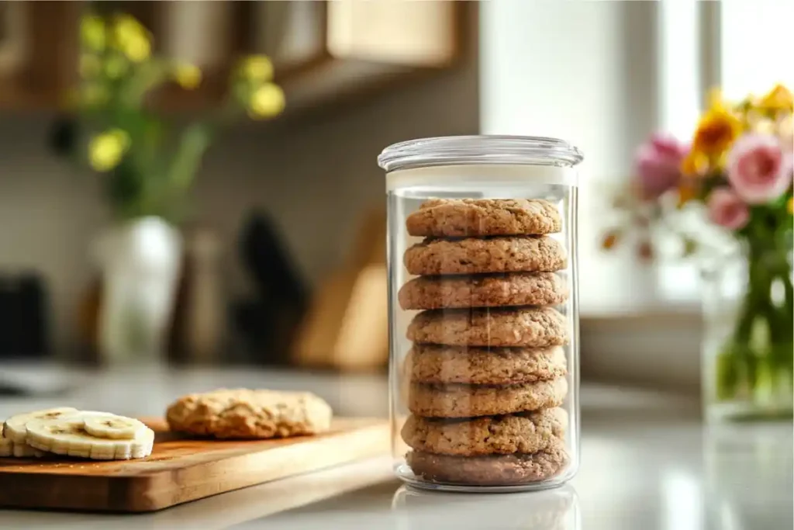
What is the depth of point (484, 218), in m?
0.685
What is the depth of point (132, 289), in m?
2.086
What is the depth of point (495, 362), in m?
0.681
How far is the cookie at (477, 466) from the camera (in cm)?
68.8
